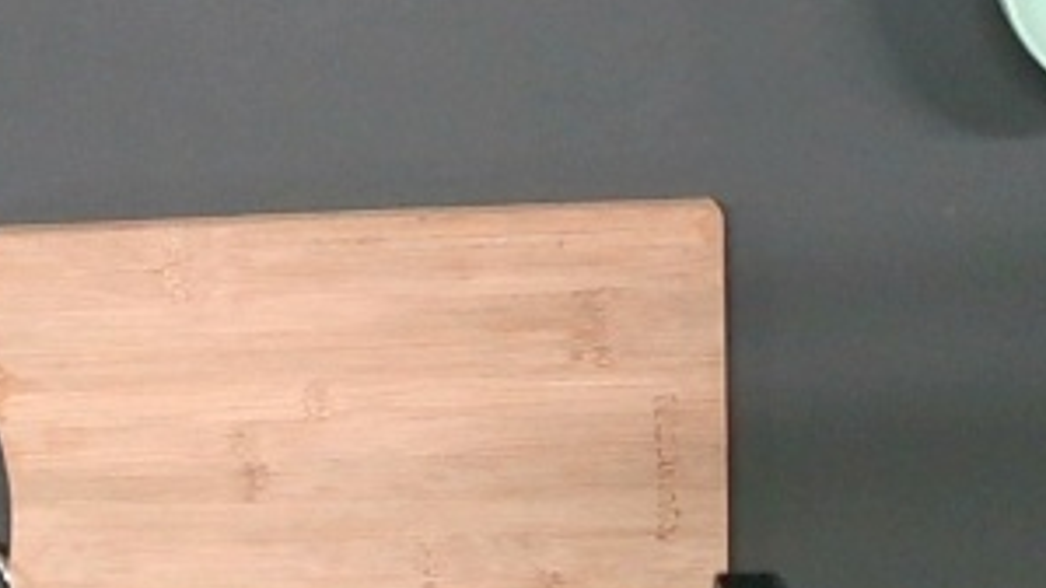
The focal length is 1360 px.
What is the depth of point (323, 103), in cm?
59.4
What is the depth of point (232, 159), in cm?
60.0
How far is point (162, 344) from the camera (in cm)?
60.5
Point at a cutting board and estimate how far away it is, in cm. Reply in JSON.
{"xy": [351, 467], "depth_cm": 60.9}
